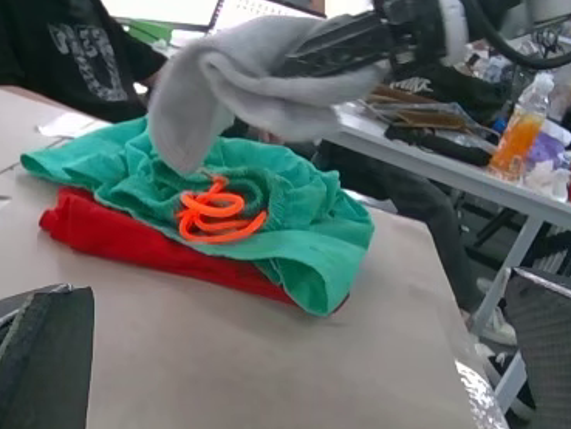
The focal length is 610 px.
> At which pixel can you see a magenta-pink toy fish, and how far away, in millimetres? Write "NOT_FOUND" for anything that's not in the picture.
NOT_FOUND
